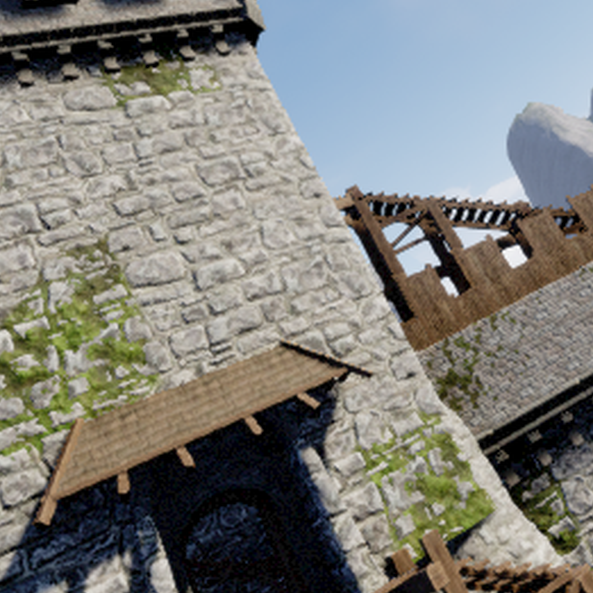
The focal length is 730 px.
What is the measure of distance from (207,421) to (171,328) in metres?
2.33

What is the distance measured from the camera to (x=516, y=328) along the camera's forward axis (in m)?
19.6

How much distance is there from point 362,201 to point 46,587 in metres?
12.8

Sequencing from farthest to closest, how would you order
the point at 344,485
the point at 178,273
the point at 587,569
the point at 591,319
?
the point at 591,319 → the point at 178,273 → the point at 344,485 → the point at 587,569

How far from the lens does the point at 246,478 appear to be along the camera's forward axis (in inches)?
632

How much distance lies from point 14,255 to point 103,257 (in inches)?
67.0

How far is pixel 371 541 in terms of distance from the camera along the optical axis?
599 inches

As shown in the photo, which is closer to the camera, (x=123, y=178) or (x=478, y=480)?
(x=478, y=480)

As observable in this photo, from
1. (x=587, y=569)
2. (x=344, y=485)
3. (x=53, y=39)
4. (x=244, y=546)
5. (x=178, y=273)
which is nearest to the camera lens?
(x=587, y=569)

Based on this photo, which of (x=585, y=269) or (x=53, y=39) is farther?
(x=585, y=269)

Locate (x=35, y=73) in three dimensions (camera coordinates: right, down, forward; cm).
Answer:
(-637, -555, 1812)

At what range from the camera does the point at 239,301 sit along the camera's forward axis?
1673 centimetres

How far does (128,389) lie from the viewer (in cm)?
1548

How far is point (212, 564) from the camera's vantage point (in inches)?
814

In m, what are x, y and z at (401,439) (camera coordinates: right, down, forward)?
(2.28, 2.86, 16.17)

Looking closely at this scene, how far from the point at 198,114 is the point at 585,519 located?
1385 centimetres

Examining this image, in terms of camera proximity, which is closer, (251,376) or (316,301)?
(251,376)

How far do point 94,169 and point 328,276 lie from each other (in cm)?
595

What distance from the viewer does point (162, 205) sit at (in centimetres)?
1733

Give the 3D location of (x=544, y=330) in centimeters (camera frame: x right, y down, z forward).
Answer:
(669, 87, 1953)

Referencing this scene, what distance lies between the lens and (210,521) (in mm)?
22699

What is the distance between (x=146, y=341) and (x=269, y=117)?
22.2 ft

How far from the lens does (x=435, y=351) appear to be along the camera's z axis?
1946 centimetres
